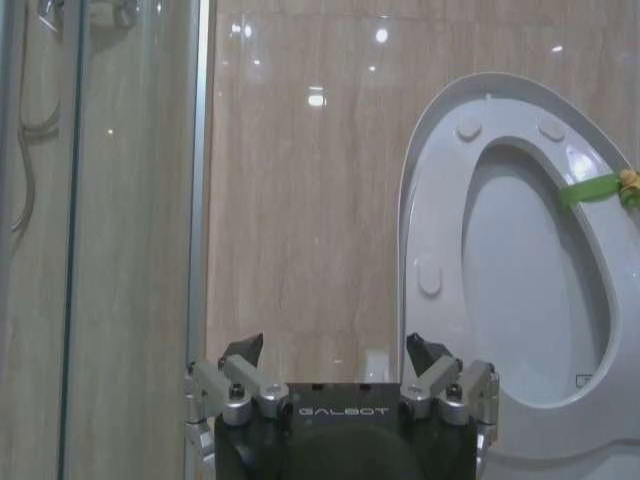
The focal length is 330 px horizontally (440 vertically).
Prompt: Would you say the lid at pixel (439, 251) or the point at (265, 296) is farther from the camera?
Response: The farther one is the point at (265, 296).

Prompt: I'd like the distance from the camera to the point at (127, 173). Give it in cm.
Response: I'd estimate 73.1 cm.

Prompt: I'm trying to figure out if the point at (198, 119) or the point at (568, 367) is closer to the camera. Which?
Response: The point at (568, 367), by the look of it.

Prompt: From the camera, how far is the point at (621, 290)? Give it in cm.
Response: Its depth is about 44.4 cm.

Prompt: i need the depth for the point at (618, 202)
Give it in cm.
Response: 46.9 cm, roughly.

Prompt: Estimate the distance from the camera to the point at (305, 222). Give it in cm.
Response: The point at (305, 222) sits about 76.2 cm away.

Prompt: How much distance lies between the lid at pixel (439, 251) and the point at (618, 202), point to point? Give it in cm.
Response: Close to 27.4 cm.

Prompt: How far apart, point to point, are the point at (305, 222) and the point at (621, 290)? Give it in cm.
Response: approx 55.7 cm

